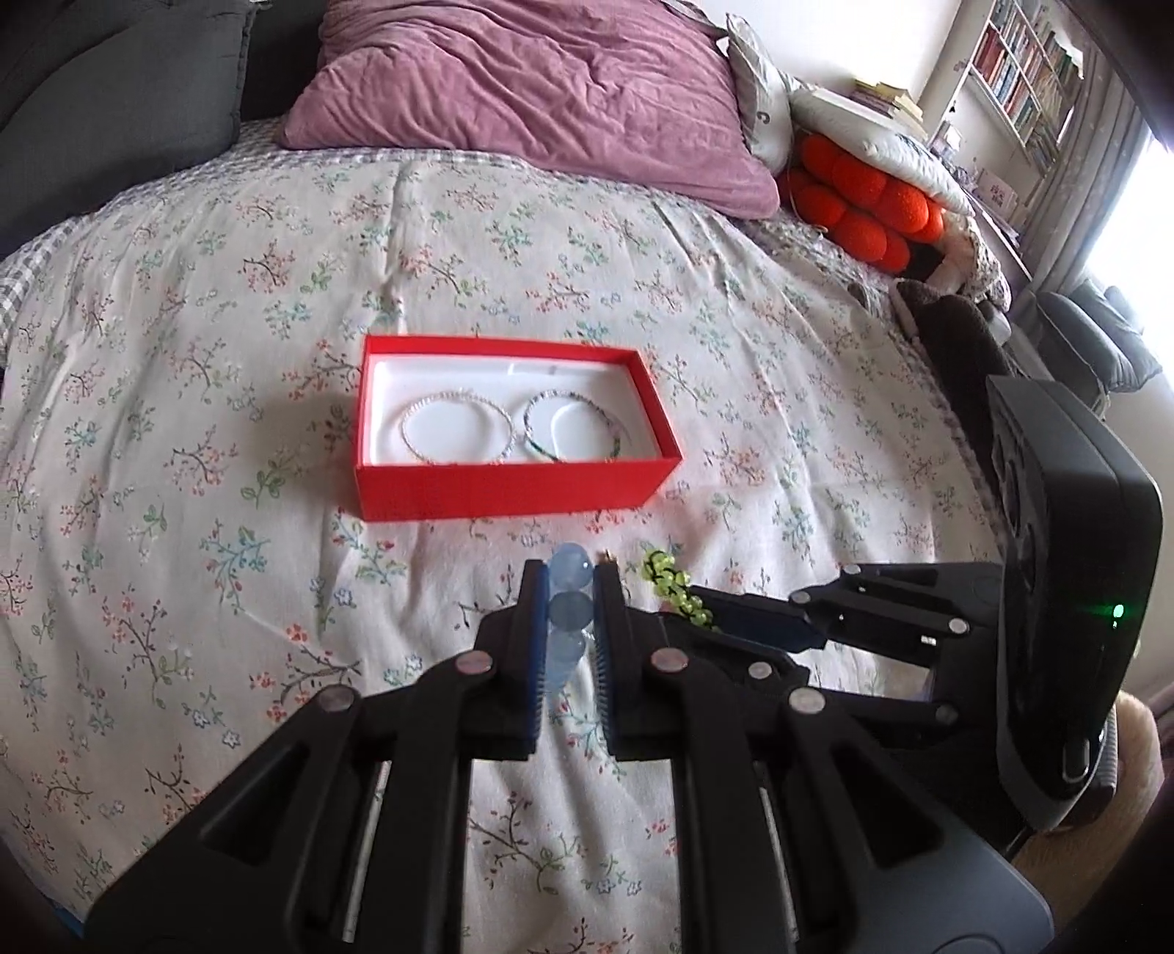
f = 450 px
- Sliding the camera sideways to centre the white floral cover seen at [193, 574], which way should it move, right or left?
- left
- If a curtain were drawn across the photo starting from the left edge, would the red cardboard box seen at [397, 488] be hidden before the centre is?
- yes
